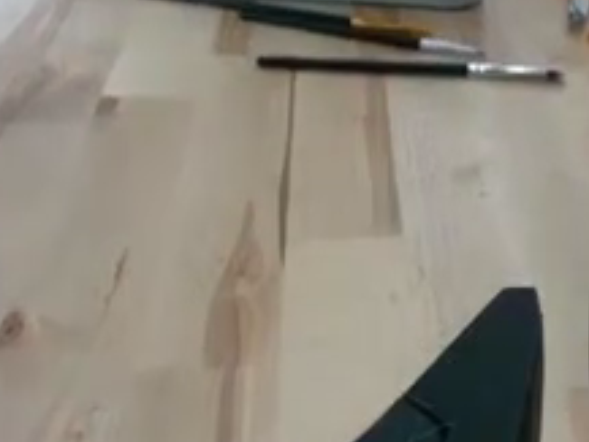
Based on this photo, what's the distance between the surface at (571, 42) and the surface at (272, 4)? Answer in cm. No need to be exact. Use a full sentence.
distance from the surface at (571, 42) to the surface at (272, 4) is roughly 17 centimetres

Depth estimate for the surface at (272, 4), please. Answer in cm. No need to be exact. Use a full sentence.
By my estimate, the surface at (272, 4) is 49 centimetres from the camera.

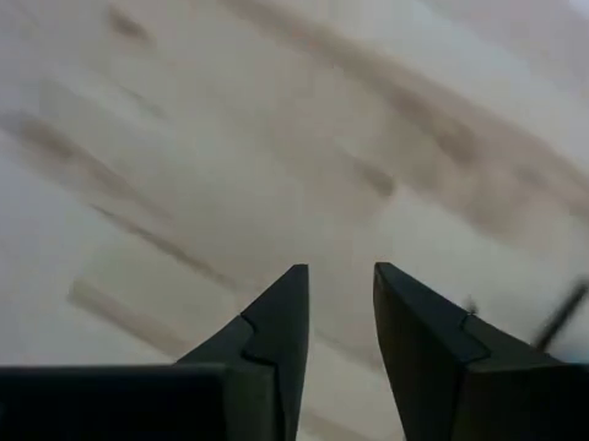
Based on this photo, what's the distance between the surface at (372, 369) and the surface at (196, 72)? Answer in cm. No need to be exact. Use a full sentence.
distance from the surface at (372, 369) to the surface at (196, 72) is roughly 18 centimetres

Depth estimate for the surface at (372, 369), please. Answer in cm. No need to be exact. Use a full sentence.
By my estimate, the surface at (372, 369) is 21 centimetres from the camera.

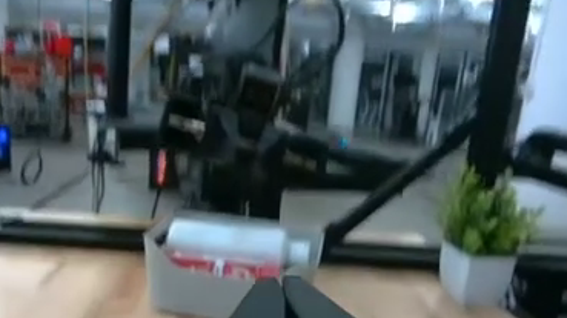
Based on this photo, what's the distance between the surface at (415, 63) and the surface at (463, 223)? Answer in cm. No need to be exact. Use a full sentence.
distance from the surface at (415, 63) to the surface at (463, 223) is roughly 382 centimetres

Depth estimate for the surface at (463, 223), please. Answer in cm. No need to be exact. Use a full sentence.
By my estimate, the surface at (463, 223) is 64 centimetres from the camera.

